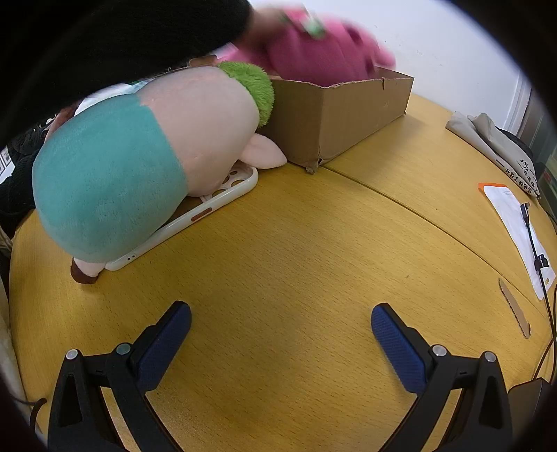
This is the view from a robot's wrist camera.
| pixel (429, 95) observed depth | 551mm |
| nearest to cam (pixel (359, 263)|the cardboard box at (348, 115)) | Pixel (359, 263) |
